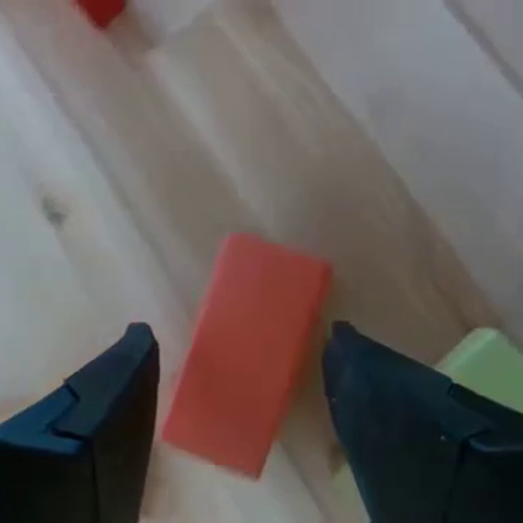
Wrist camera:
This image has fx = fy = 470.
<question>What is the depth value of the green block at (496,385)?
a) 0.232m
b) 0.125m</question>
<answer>b</answer>
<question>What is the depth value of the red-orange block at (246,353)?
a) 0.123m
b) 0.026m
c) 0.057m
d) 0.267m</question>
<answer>a</answer>
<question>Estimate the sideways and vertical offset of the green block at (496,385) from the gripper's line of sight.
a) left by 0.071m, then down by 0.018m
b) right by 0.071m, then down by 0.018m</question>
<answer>b</answer>
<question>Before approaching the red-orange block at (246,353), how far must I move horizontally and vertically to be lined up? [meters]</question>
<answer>Right by 0.003m, then down by 0.008m</answer>
